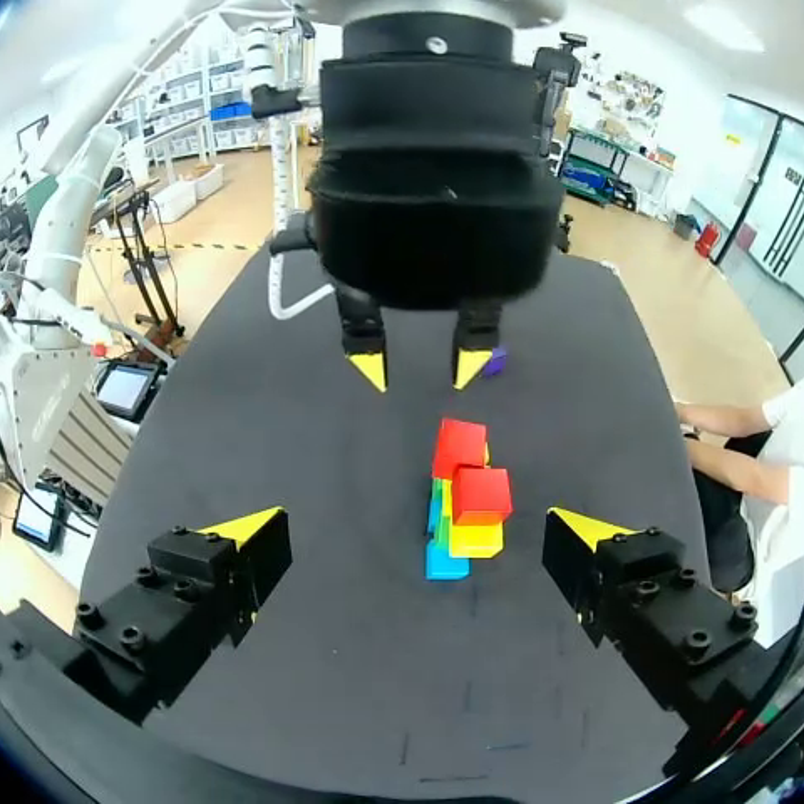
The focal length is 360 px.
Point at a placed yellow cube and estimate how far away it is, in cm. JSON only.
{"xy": [469, 540], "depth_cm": 21.5}
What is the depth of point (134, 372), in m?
0.776
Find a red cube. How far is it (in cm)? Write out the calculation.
Location: (479, 489)
Edges: (453, 496), (510, 496)
Size in pixels = 510 − 453 = 57 px
True size ≈ 3.4 cm
Depth = focal length × true size / size in pixels = 360 × 3.4 / 57 = 21.5 cm
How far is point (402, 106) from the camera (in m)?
0.077
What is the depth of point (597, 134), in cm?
270.0
